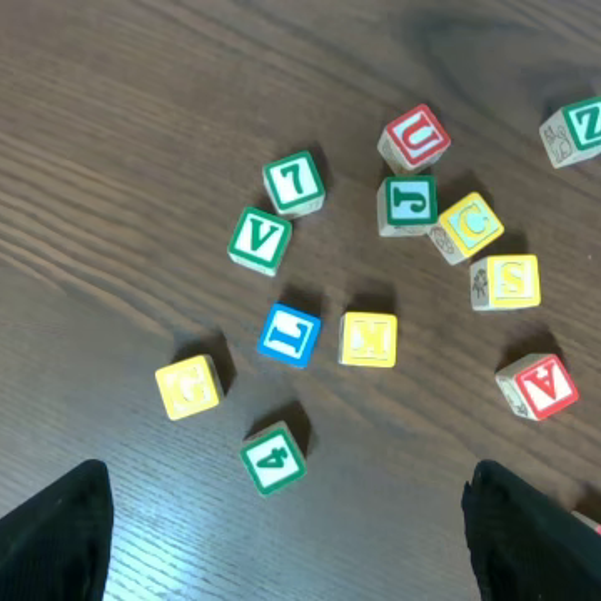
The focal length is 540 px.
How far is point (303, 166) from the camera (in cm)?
32.2
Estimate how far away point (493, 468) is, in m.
0.089
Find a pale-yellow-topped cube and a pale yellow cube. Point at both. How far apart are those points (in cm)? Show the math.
Pale-yellow-topped cube: at (189, 384), depth ≈ 31.0 cm
Pale yellow cube: at (505, 274), depth ≈ 31.6 cm
Difference across the image ≈ 19.4 cm
Depth difference = 31.6 - 31.0 = 0.6 cm
Straight-line distance = √(difference across the image² + depth difference²) = √(19.4² + 0.6²) = 19.4 cm
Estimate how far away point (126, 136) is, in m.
0.355
